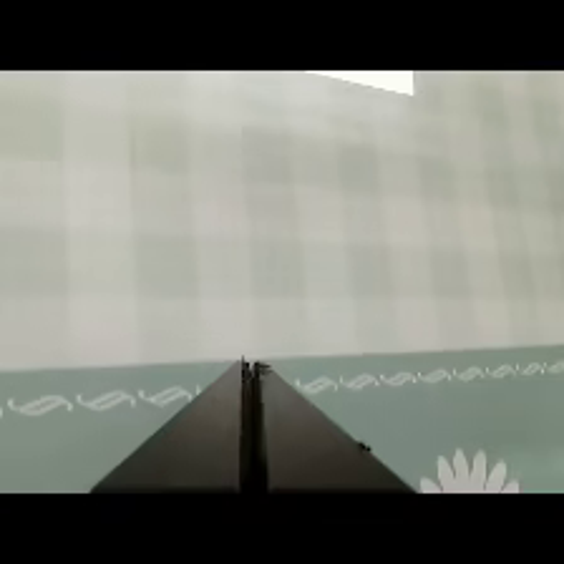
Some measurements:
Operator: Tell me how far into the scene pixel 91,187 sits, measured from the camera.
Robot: That's 0.349 m.
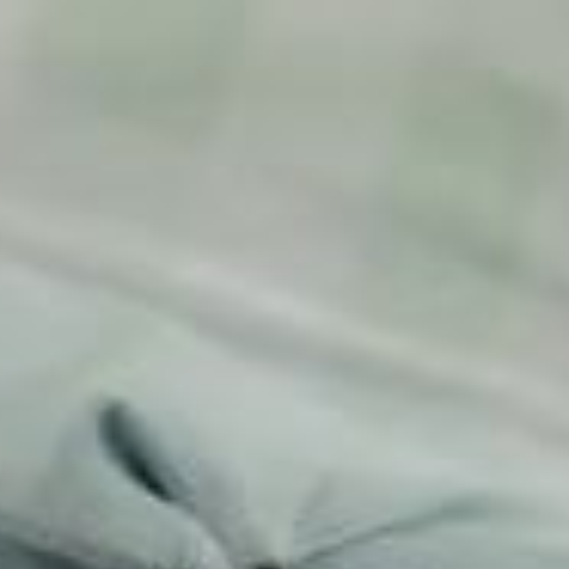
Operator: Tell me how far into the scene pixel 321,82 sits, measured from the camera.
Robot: That's 0.284 m.
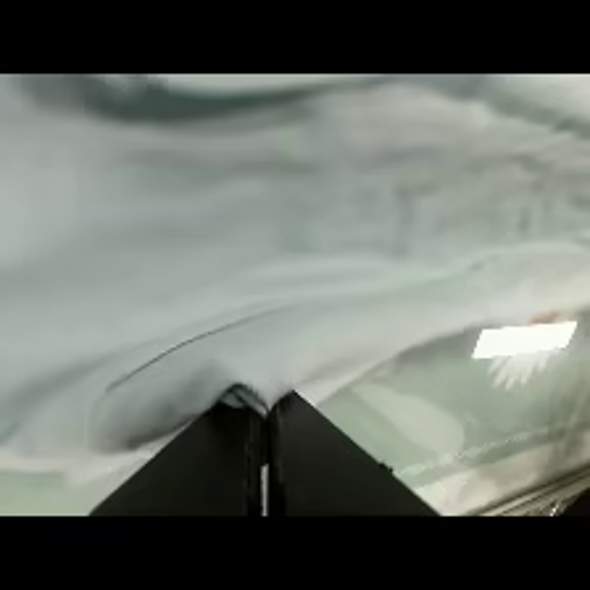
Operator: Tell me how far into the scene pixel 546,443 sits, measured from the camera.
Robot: That's 0.539 m.
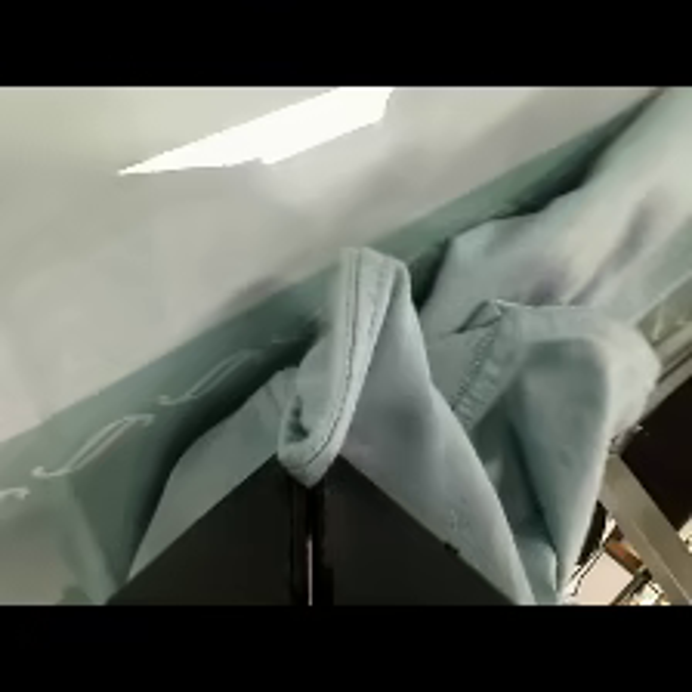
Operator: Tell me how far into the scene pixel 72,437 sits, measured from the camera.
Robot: That's 0.187 m.
